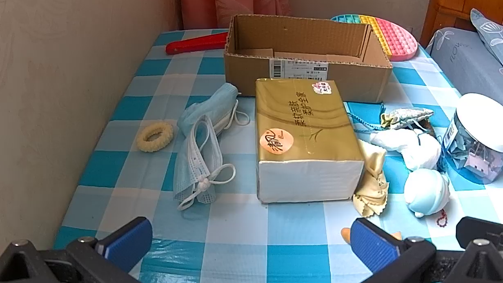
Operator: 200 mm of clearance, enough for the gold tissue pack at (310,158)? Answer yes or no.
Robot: Yes.
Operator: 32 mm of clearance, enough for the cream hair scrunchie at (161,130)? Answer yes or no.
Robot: No.
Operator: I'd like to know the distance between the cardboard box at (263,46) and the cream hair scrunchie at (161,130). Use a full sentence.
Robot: The cardboard box at (263,46) and the cream hair scrunchie at (161,130) sit about 239 mm from each other.
